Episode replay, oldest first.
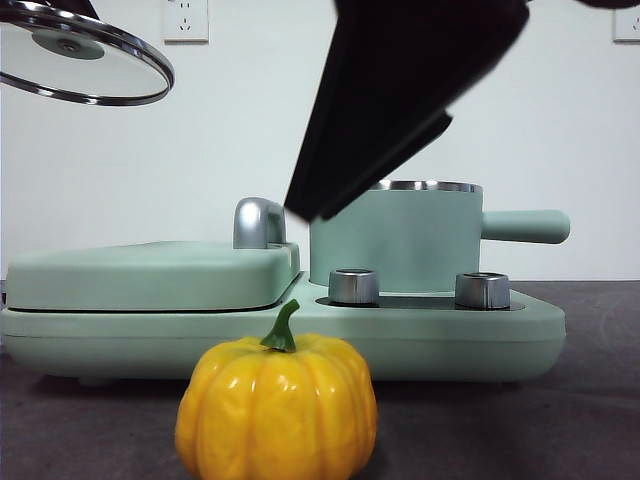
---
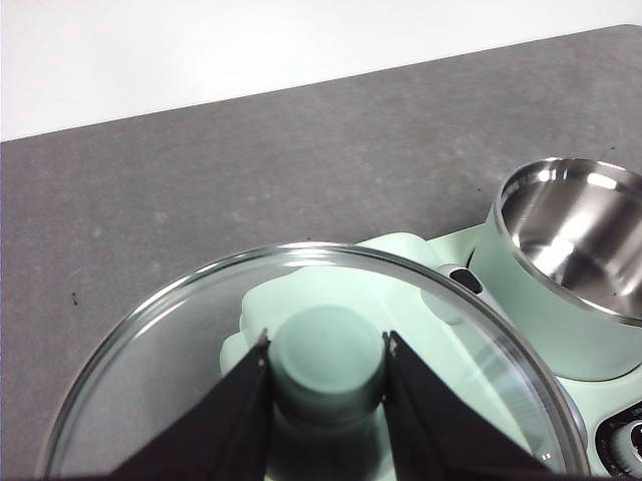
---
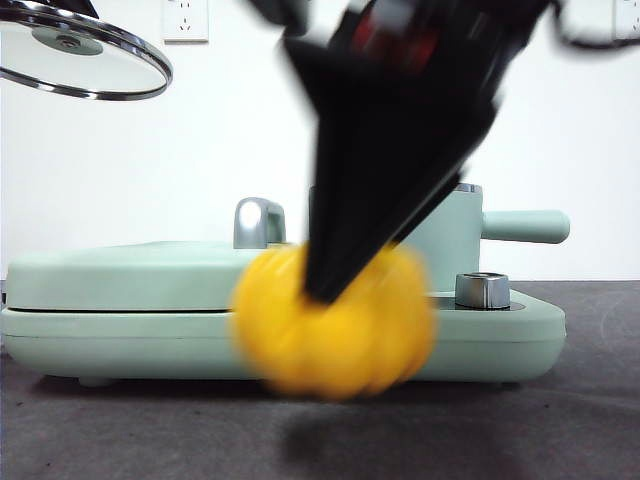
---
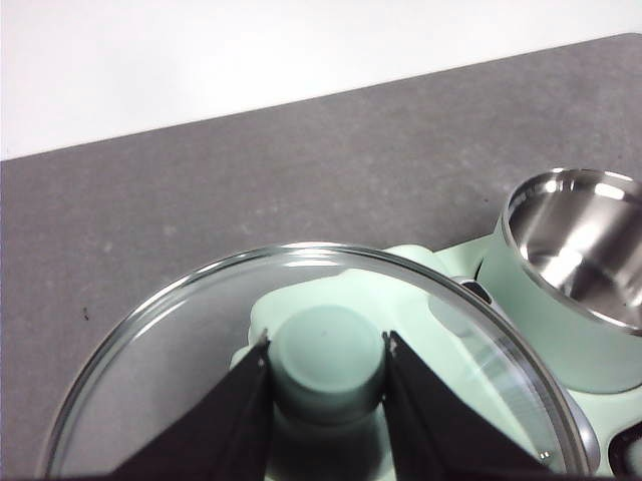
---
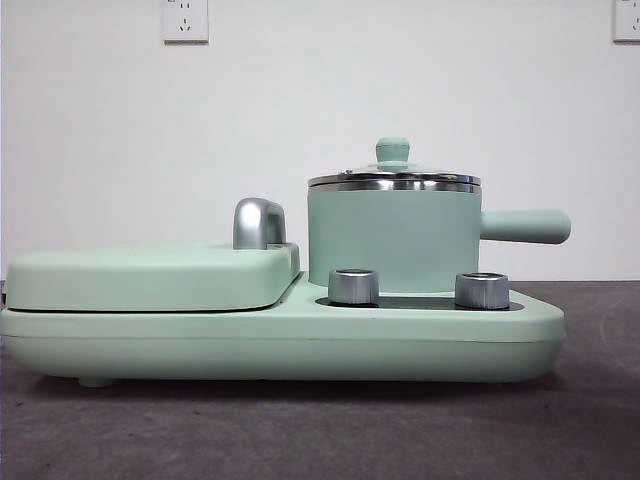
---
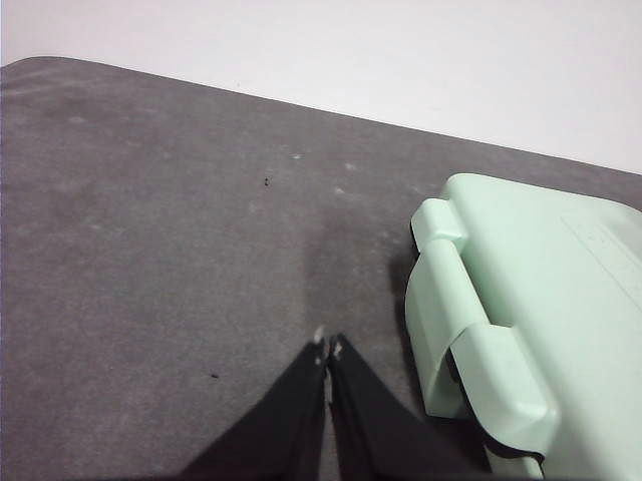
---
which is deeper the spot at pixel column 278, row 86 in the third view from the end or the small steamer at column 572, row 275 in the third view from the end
the spot at pixel column 278, row 86 in the third view from the end
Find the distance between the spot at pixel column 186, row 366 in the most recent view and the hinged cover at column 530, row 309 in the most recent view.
181 millimetres
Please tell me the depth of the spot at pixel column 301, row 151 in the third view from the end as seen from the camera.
612 millimetres
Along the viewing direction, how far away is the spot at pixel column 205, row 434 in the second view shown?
76 millimetres
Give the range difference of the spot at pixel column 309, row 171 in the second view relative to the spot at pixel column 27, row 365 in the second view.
182 millimetres
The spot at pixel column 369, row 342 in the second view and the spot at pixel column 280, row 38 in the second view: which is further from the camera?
the spot at pixel column 280, row 38 in the second view
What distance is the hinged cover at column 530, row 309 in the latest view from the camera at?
216 millimetres
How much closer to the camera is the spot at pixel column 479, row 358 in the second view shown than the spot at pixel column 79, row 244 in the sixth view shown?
147 millimetres
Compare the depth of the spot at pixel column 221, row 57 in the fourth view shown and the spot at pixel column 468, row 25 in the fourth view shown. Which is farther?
the spot at pixel column 468, row 25 in the fourth view shown
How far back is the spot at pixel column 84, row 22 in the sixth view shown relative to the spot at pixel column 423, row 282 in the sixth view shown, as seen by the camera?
350 millimetres
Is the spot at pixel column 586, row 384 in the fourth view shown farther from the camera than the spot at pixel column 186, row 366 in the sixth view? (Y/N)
Y
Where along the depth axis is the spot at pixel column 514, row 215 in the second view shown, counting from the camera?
383 millimetres
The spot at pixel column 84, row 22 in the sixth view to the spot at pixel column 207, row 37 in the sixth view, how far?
164 millimetres
